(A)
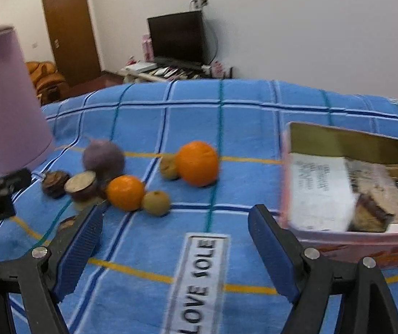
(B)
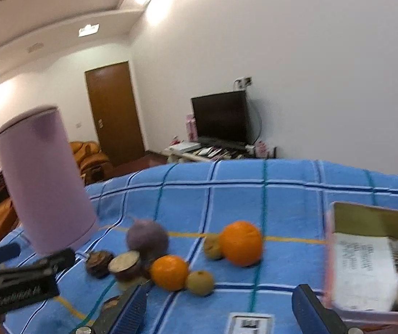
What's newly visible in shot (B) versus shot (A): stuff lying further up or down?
up

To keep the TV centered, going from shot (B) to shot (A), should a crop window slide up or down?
up

